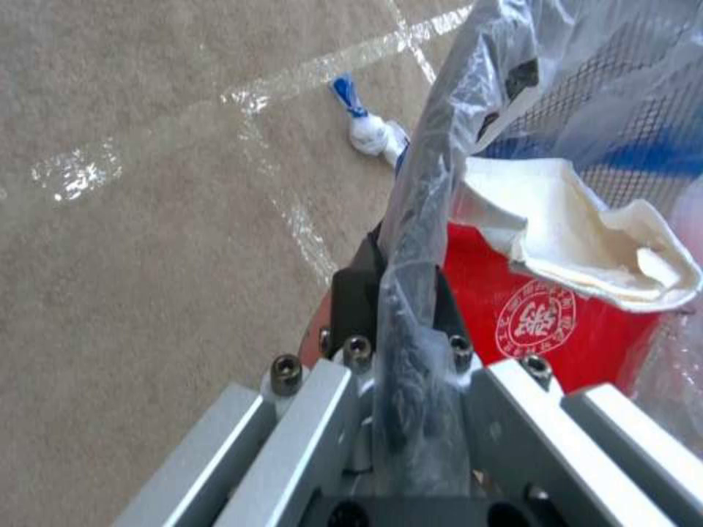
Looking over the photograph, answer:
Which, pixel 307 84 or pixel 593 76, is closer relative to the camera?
pixel 593 76

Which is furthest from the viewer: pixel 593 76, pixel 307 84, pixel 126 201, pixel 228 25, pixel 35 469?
pixel 307 84

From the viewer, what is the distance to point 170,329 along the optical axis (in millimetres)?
408

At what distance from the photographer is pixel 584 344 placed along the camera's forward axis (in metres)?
0.169

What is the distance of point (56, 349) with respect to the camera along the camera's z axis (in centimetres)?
34.7

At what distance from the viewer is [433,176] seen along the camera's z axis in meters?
0.104

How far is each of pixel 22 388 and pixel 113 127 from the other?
9.48 inches

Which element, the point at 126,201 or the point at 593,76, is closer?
the point at 593,76

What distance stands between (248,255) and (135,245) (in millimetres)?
134

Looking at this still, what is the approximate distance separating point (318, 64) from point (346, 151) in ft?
0.478

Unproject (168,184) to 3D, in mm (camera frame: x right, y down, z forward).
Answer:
(-233, -74, 455)

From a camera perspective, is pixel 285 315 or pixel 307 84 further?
pixel 307 84

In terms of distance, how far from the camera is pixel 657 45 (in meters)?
0.139

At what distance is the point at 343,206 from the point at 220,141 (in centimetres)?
20.8

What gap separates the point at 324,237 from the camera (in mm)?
566

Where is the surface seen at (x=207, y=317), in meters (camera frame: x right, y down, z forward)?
(-0.173, 0.051, 0.433)

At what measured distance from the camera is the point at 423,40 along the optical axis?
0.942 m

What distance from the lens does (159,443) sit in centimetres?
37.0

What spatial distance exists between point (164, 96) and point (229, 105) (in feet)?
0.297

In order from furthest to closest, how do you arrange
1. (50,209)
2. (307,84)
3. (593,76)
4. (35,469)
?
1. (307,84)
2. (50,209)
3. (35,469)
4. (593,76)

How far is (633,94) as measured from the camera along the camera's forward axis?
151mm

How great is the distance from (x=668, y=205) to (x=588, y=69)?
6.8 centimetres

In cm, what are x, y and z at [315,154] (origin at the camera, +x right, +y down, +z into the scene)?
(-5.9, -13.6, 60.9)
